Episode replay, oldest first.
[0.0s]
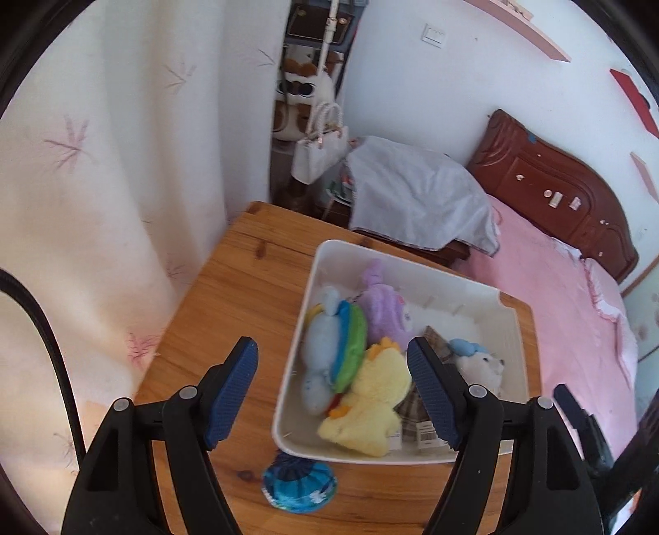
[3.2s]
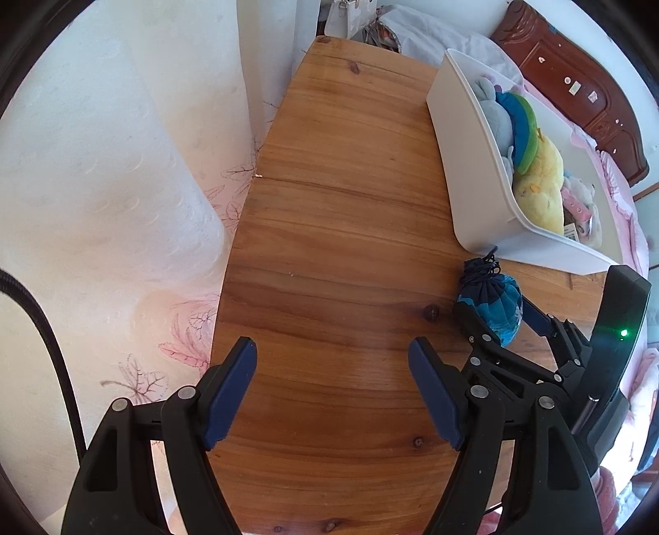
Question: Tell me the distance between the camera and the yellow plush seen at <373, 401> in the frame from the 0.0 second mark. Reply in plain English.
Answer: The camera is separated from the yellow plush seen at <373, 401> in the frame from the 0.0 second mark by 0.206 meters.

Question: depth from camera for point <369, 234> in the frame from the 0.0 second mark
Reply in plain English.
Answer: The estimated depth of point <369, 234> in the frame from the 0.0 second mark from the camera is 0.737 meters.

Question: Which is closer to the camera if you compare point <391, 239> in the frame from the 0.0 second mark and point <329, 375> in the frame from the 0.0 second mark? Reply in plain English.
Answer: In the depth comparison of point <391, 239> in the frame from the 0.0 second mark and point <329, 375> in the frame from the 0.0 second mark, the closer one is point <329, 375> in the frame from the 0.0 second mark.

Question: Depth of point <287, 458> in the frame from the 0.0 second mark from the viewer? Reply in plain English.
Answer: The estimated depth of point <287, 458> in the frame from the 0.0 second mark from the camera is 0.201 meters.

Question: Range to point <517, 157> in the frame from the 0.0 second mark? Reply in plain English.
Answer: Looking through the camera, point <517, 157> in the frame from the 0.0 second mark is about 0.725 meters away.

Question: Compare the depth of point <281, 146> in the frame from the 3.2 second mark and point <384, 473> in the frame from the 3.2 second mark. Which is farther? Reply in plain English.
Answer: Between point <281, 146> in the frame from the 3.2 second mark and point <384, 473> in the frame from the 3.2 second mark, the greater distance from the camera belongs to point <281, 146> in the frame from the 3.2 second mark.

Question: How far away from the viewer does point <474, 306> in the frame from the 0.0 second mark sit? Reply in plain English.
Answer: From where the picture was taken, point <474, 306> in the frame from the 0.0 second mark is about 0.347 meters away.

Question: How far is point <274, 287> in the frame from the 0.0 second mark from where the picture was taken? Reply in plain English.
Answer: The image puts point <274, 287> in the frame from the 0.0 second mark at a depth of 0.346 meters.

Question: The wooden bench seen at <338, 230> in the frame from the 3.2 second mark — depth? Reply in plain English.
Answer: From where the picture was taken, the wooden bench seen at <338, 230> in the frame from the 3.2 second mark is about 0.195 meters away.

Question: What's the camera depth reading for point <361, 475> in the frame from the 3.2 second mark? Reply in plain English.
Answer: Point <361, 475> in the frame from the 3.2 second mark appears at a camera distance of 0.155 meters.

